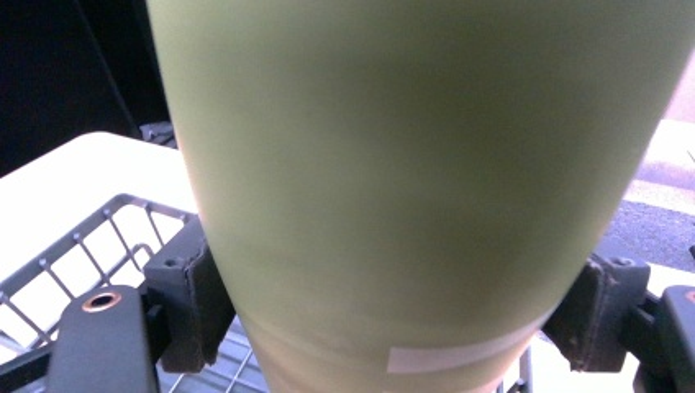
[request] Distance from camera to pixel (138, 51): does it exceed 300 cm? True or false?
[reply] false
